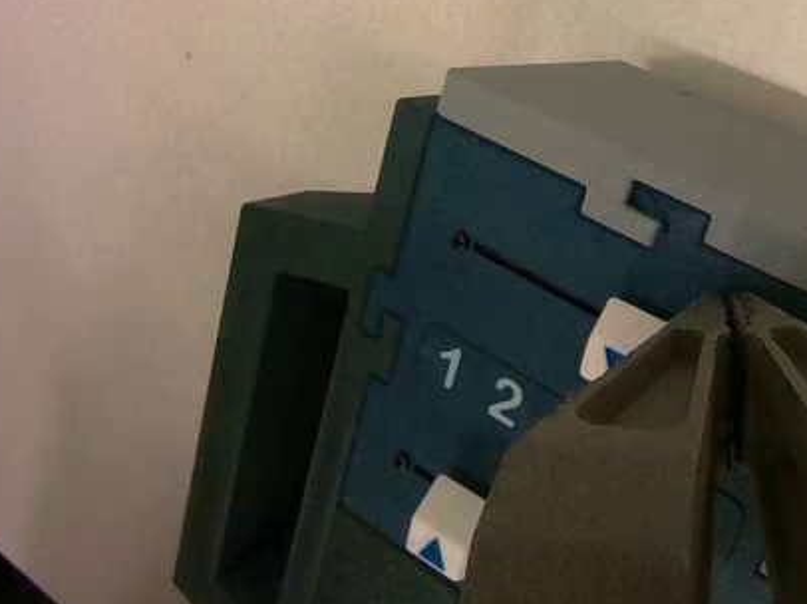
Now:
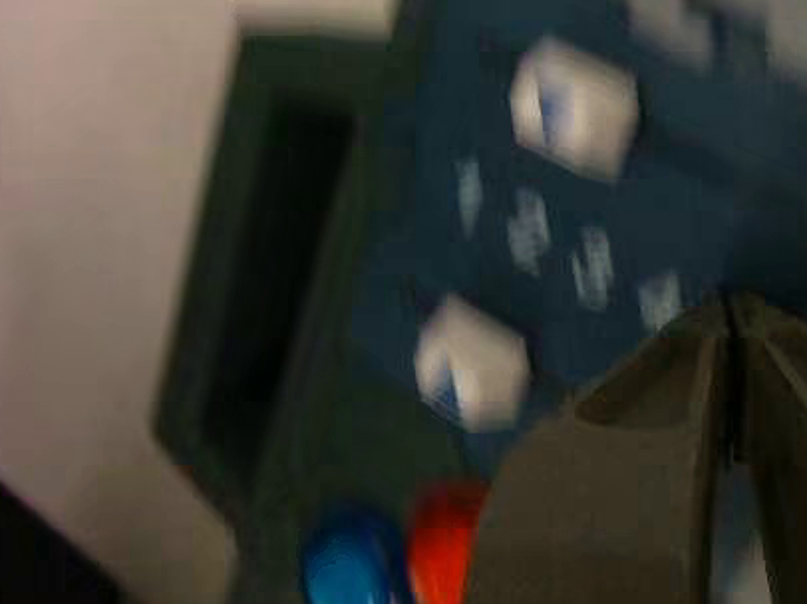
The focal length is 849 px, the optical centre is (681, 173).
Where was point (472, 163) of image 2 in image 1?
[450, 342]
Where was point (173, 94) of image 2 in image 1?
[201, 236]
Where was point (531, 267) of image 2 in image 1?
[508, 438]
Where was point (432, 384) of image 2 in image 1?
[421, 553]
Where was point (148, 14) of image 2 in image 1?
[176, 163]
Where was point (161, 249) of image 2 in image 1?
[193, 381]
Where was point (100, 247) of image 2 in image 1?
[137, 379]
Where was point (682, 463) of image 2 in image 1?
on the gripper
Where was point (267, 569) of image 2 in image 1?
out of view
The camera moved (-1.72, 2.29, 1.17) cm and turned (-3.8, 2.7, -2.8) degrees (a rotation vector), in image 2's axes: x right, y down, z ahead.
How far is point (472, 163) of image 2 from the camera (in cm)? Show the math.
In image 1: (450, 342)
Lens distortion: small
Without the rotation = (450, 342) rotated by (3.8, -2.7, 2.8) degrees = (402, 274)
Parallax in y = 274 - 163 = 111 px
Pixels from centre = 274 - 173 = 101 px
Depth = (focal length * move down - pixels from centre * move ahead) / parallax = (849 * 2.29 - 101 * 1.17) / 111 = (1944.21 - 118.17) / 111 = 1826.04 / 111 = 16.5 cm
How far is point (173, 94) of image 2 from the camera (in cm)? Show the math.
In image 1: (201, 236)
Lens distortion: small
Without the rotation = (201, 236) rotated by (3.8, -2.7, 2.8) degrees = (146, 155)
Parallax in y = 155 - 94 = 61 px
Pixels from centre = 155 - 173 = -18 px
Depth = (focal length * move down - pixels from centre * move ahead) / parallax = (849 * 2.29 - (-18) * 1.17) / 61 = (1944.21 - (-21.06)) / 61 = 1965.27 / 61 = 32.2 cm
